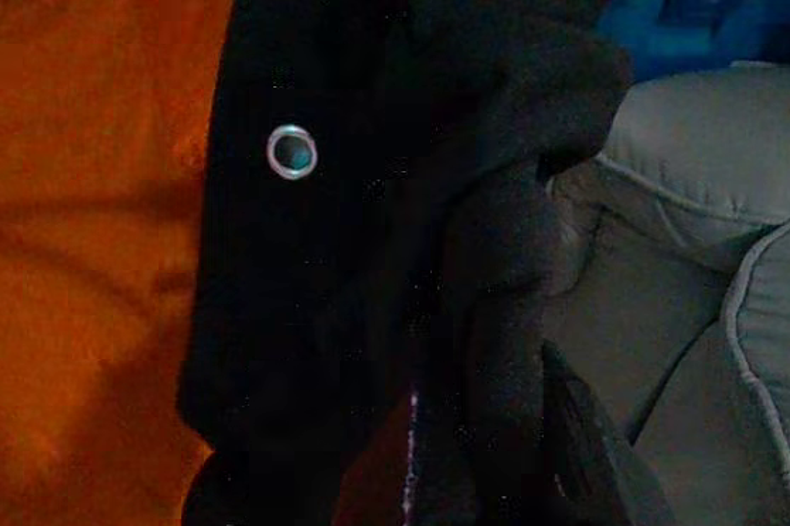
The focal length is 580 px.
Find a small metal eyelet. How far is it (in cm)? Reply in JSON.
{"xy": [290, 146], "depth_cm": 11.2}
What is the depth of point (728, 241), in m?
0.363
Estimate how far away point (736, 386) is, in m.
0.328
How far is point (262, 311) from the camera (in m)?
0.125
